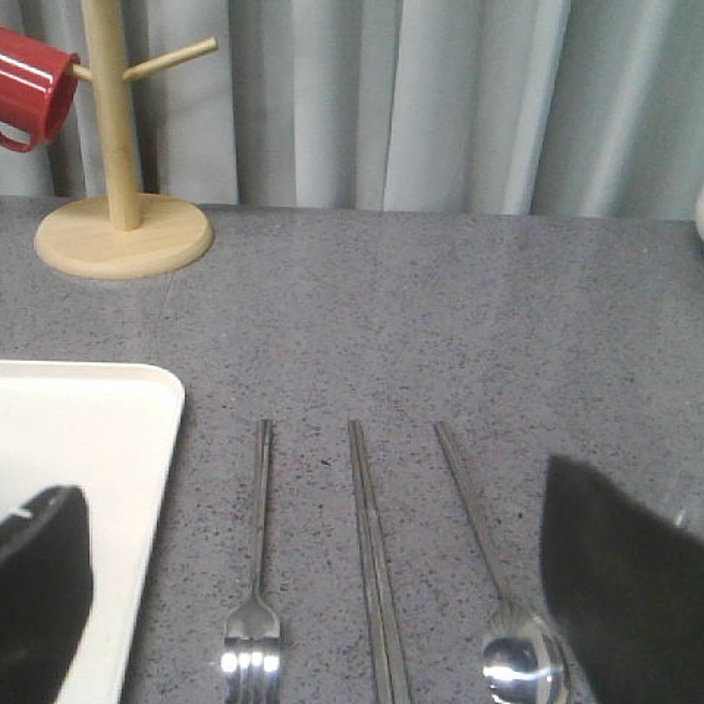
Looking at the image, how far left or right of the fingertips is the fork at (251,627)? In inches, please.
left 1.2 in
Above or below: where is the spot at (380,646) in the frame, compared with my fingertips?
below
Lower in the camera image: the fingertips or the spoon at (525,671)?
the spoon at (525,671)
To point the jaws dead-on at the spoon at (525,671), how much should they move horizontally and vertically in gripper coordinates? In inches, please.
right 3.6 in; down 7.0 in
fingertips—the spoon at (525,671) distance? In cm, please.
roughly 24.9 cm
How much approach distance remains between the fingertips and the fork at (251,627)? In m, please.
roughly 0.164 m
